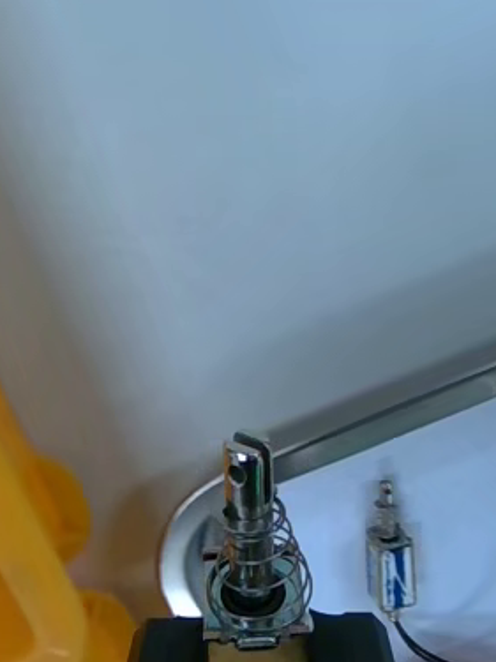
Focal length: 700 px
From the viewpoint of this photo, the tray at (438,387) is 27.2 cm away.
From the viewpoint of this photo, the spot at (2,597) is 24.2 cm away.
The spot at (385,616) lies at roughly 28.7 cm from the camera.
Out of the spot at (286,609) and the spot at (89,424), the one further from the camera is the spot at (89,424).
